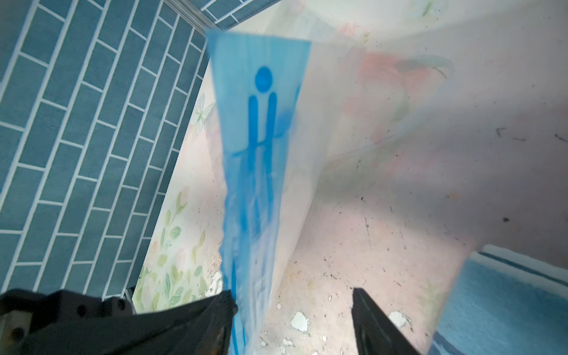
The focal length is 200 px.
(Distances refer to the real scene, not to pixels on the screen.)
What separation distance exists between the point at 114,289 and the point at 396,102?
736 mm

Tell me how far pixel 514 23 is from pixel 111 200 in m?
0.71

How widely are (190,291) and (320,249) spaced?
0.917 feet

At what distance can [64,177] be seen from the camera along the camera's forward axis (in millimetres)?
425

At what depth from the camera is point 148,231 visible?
56.0cm

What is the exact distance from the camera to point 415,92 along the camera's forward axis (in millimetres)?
199

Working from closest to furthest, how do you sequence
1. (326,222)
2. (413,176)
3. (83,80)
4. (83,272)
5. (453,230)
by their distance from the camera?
1. (453,230)
2. (413,176)
3. (326,222)
4. (83,80)
5. (83,272)

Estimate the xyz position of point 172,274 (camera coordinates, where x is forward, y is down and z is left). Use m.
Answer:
(0.420, 0.178, 0.240)

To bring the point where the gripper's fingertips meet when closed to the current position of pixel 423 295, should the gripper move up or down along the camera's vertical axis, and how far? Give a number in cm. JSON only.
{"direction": "down", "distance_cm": 3.2}

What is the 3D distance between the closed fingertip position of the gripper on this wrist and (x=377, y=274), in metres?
0.12

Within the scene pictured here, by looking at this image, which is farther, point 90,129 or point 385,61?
point 90,129

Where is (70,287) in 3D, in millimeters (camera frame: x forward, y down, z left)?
(462, 222, 501)

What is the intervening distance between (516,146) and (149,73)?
26.22 inches

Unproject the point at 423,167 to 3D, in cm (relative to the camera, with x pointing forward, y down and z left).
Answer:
(18.0, -1.4, -12.3)

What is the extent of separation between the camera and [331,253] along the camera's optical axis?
0.705 ft

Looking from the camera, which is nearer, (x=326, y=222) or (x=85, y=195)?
(x=326, y=222)

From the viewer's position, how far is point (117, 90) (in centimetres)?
46.3

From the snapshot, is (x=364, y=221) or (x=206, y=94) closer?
(x=364, y=221)

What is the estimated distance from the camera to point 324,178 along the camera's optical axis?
9.54 inches

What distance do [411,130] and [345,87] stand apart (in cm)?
10.2

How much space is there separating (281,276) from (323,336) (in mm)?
73

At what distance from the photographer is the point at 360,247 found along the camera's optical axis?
0.20 meters

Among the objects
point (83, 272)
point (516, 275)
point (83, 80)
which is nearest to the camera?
point (516, 275)

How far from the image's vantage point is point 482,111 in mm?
163

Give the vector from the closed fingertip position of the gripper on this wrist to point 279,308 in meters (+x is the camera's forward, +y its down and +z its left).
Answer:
(0.143, 0.089, 0.010)

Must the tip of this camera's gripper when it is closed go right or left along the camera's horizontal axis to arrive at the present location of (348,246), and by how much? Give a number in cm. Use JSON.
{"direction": "right", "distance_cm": 6.3}

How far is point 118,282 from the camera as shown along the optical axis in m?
0.53
